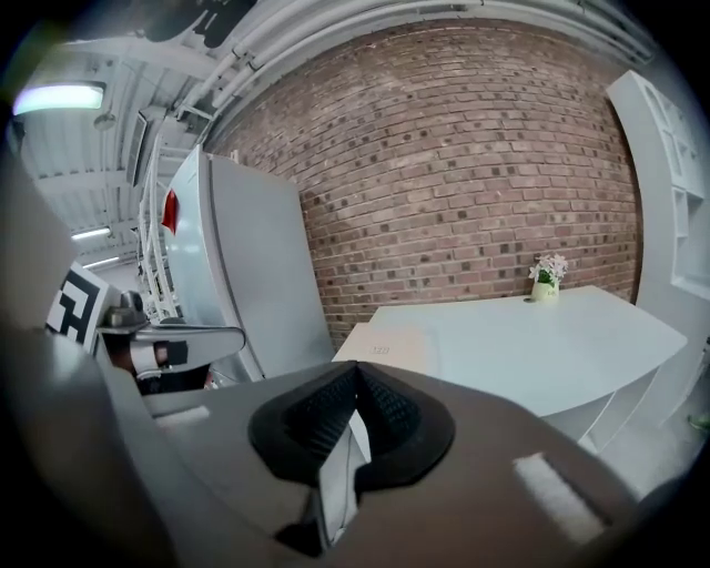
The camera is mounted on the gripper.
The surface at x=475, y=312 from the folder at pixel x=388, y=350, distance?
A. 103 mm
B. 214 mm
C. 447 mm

C

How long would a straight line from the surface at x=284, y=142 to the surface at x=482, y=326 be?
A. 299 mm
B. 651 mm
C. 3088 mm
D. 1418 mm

D

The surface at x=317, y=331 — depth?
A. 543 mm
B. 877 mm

B

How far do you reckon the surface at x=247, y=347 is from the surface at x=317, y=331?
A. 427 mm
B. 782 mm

A

